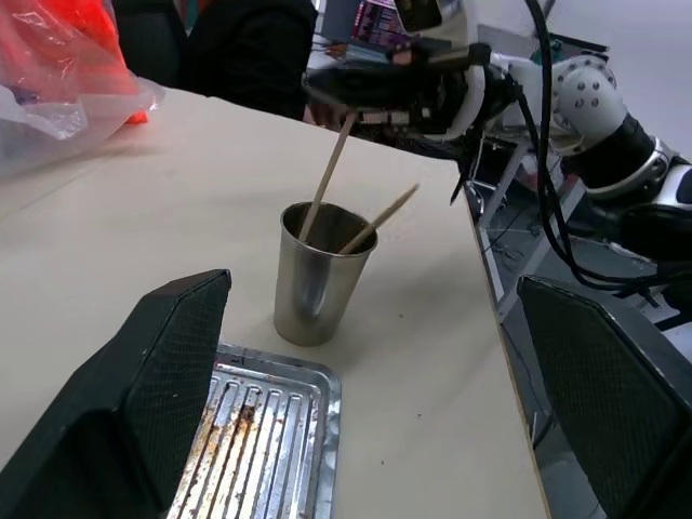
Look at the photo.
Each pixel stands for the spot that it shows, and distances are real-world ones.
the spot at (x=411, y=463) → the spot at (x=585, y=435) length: 6.9 in
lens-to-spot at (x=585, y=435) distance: 2.9 in
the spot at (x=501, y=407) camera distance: 11.0 in
